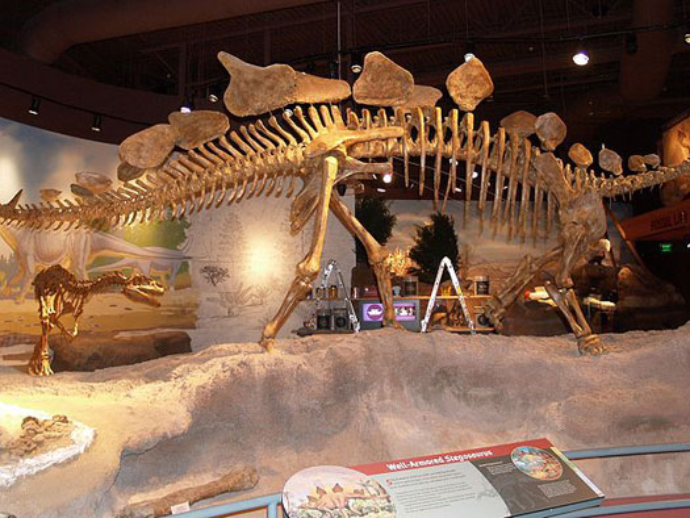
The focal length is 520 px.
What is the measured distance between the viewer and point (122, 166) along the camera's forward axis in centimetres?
388

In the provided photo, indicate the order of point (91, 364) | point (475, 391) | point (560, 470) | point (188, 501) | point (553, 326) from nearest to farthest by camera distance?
point (560, 470)
point (188, 501)
point (475, 391)
point (91, 364)
point (553, 326)

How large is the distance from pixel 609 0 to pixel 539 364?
7.19m

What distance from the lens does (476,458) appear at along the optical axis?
6.24 feet

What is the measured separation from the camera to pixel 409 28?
8765 millimetres

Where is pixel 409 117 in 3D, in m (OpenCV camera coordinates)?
(0.55, -1.20, 4.45)

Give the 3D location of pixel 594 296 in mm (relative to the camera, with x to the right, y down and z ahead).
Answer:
(4360, 655, 9177)

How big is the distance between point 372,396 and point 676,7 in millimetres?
8297

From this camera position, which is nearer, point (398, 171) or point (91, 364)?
point (91, 364)

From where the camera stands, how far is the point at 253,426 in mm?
3026

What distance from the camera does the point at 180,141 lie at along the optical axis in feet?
12.8

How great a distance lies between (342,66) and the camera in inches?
339

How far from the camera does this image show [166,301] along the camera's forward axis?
25.4 feet

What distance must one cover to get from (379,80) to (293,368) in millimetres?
2286

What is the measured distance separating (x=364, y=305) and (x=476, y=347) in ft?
10.8

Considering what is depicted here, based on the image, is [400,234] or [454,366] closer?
[454,366]

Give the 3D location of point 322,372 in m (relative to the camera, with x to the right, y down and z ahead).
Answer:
(-0.14, 0.71, 3.25)

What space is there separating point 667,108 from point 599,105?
60.9 inches

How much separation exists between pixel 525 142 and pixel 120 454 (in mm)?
3728

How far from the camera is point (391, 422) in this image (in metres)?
3.04

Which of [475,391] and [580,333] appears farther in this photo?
[580,333]

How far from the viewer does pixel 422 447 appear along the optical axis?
2.91 metres

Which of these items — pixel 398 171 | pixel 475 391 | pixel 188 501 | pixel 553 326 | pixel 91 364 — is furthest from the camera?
pixel 398 171
